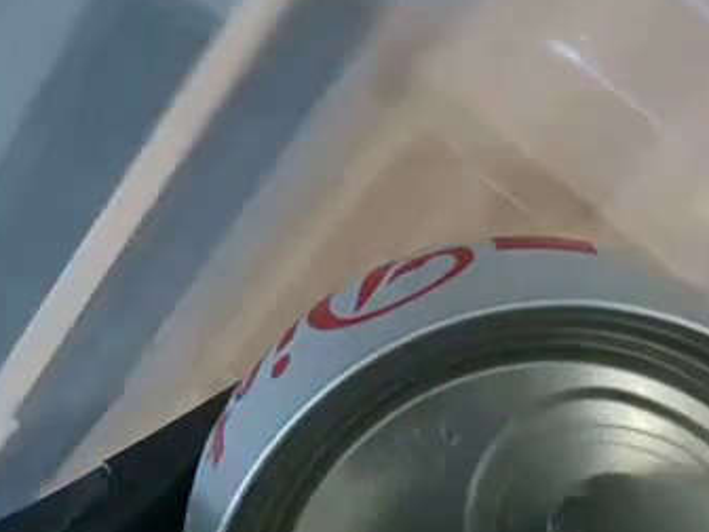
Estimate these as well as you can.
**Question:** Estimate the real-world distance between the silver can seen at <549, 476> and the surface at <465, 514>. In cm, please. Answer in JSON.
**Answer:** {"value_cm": 0.9}

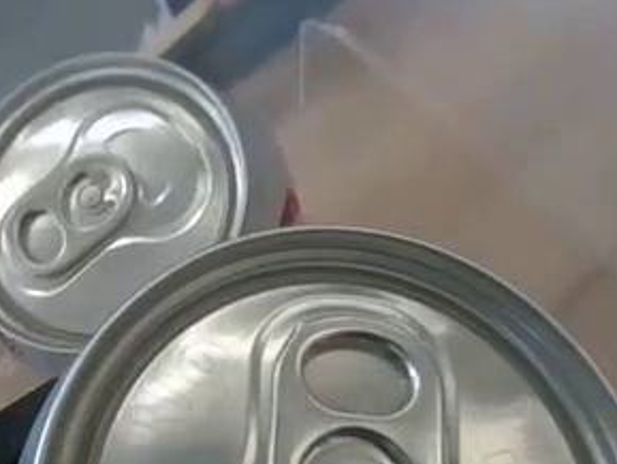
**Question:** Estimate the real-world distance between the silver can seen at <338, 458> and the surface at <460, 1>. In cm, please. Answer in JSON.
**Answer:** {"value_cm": 23.1}

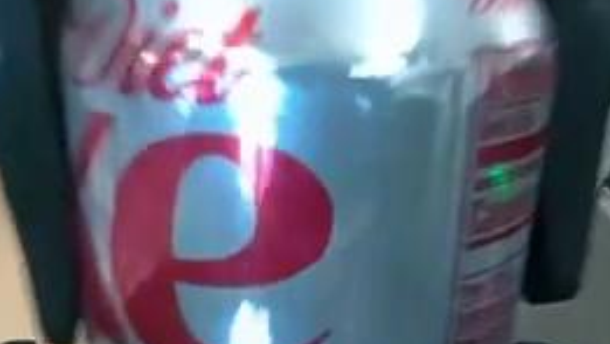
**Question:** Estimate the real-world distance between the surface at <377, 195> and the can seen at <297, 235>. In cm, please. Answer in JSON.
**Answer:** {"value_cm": 1.0}

